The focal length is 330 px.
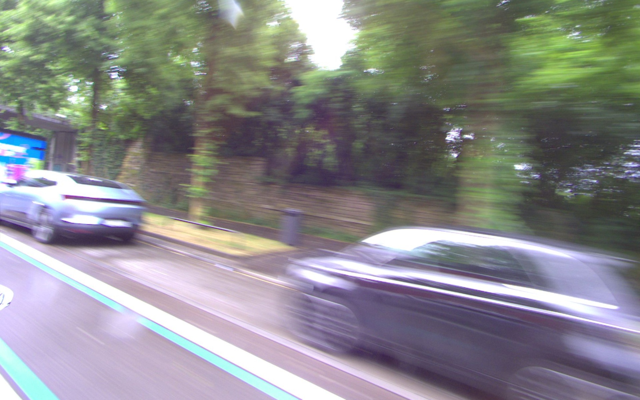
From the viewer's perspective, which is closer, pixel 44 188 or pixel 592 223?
pixel 44 188

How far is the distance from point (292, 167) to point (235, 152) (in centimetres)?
384

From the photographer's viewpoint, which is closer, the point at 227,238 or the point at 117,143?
the point at 227,238

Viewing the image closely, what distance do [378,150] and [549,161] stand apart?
5996 mm

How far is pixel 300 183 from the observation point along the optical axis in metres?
15.8

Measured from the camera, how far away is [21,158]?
10.6 meters

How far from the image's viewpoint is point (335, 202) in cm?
1361

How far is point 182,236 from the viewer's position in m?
9.15

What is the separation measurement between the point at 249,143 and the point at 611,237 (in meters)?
16.0

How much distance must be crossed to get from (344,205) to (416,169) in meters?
3.33

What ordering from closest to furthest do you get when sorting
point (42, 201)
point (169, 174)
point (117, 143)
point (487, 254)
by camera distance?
point (487, 254) → point (42, 201) → point (169, 174) → point (117, 143)

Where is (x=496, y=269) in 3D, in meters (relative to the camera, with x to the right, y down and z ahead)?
(1.51, 0.50, 2.85)

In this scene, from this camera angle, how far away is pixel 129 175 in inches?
874

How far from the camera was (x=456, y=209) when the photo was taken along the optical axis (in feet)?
36.5

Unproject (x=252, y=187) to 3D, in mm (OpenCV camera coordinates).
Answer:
(-3405, -996, 16154)

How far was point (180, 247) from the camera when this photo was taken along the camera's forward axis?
8.40 meters

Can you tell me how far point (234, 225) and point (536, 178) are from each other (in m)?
11.3

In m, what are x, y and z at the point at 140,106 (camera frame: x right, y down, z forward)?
(-8.93, -4.87, 16.24)

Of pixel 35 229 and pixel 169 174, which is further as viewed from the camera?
pixel 169 174

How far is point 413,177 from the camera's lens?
1290 cm

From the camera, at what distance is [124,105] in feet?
62.8

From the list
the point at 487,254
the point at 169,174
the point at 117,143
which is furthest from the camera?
the point at 117,143

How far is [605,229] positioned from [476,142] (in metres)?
5.91
